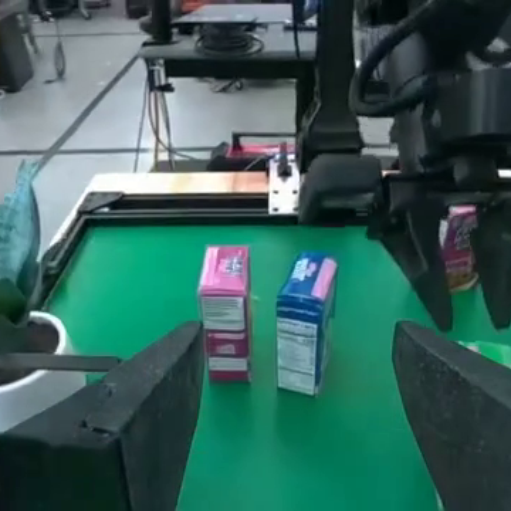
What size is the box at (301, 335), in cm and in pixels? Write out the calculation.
Physical size ≈ 13.7 cm
Edges: (296, 391), (310, 252)
Size in the image = √((310 − 296)² + (391 − 252)²) = 140 px
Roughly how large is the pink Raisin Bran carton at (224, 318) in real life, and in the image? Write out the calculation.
Physical size ≈ 13.3 cm
Edges: (222, 245), (226, 379)
Size in the image = √((226 − 222)² + (379 − 245)²) = 134 px
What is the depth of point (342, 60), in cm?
56.2
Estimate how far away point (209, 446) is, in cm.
41.0
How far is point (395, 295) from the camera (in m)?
0.567
